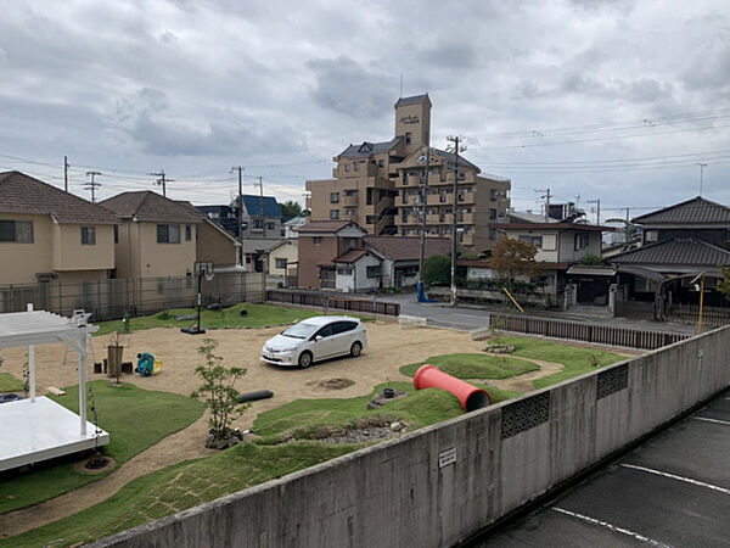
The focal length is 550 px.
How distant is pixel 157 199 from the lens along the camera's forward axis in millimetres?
38094

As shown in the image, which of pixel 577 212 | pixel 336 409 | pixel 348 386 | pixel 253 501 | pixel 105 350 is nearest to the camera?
pixel 253 501

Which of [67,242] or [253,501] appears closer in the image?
[253,501]

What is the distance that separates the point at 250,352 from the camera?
2091 centimetres

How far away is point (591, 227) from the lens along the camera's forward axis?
4206cm

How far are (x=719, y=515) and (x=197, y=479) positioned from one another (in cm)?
771

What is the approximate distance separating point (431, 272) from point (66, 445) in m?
36.3

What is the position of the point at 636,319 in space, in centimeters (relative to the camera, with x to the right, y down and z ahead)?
(1615, 271, 3288)

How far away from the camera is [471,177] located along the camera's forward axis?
2415 inches

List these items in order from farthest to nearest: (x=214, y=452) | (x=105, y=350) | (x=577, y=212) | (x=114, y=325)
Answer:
(x=577, y=212) → (x=114, y=325) → (x=105, y=350) → (x=214, y=452)

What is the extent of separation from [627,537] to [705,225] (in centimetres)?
3419

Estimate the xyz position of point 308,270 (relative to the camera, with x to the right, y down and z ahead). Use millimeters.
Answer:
(-5186, -279, 50750)

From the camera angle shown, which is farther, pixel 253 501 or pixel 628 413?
pixel 628 413

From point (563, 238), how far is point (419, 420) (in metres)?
33.1

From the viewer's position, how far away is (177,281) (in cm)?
3325

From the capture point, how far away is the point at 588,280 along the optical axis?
39.3 meters

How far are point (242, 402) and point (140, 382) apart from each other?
4.23m

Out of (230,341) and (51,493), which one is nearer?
(51,493)

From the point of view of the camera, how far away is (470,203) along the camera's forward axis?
61.4m

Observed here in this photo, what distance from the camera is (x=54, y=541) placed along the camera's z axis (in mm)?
7062

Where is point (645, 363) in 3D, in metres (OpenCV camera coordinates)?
(5.86, 1.87, 11.57)

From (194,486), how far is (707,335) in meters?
13.4

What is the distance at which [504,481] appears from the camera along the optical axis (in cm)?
799
